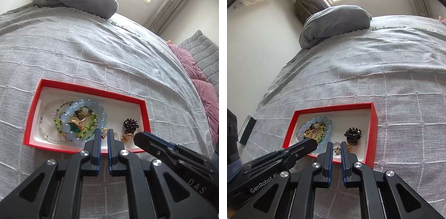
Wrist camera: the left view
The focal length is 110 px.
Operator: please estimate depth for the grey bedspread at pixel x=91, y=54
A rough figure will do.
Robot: approx. 27 centimetres
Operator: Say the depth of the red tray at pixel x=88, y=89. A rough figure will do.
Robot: approx. 16 centimetres
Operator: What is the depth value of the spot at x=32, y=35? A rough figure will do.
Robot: approx. 21 centimetres
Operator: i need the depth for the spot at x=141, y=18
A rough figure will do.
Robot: approx. 158 centimetres
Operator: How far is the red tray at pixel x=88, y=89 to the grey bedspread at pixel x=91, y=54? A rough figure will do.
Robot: approx. 17 centimetres
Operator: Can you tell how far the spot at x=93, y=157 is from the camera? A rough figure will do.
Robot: approx. 8 centimetres
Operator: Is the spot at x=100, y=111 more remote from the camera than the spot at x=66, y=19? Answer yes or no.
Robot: no
